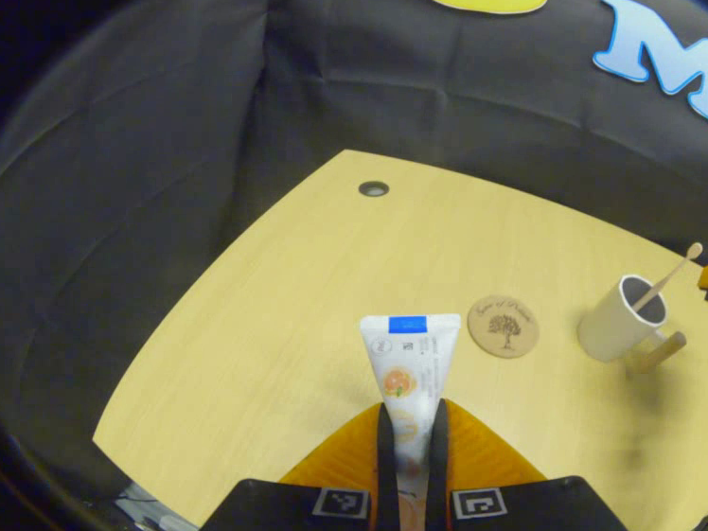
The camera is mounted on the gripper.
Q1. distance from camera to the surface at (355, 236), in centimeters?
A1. In this image, the depth of the surface at (355, 236) is roughly 47.4 centimeters.

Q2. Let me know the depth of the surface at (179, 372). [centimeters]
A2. From the viewpoint of this photo, the surface at (179, 372) is 29.5 centimeters away.

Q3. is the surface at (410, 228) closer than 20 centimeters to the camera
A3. No

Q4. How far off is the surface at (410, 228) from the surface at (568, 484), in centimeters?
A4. distance from the surface at (568, 484) to the surface at (410, 228) is roughly 47.0 centimeters

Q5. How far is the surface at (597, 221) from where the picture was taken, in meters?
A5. From the viewpoint of this photo, the surface at (597, 221) is 0.553 meters away.

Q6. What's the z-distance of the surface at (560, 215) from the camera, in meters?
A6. The depth of the surface at (560, 215) is 0.553 meters.

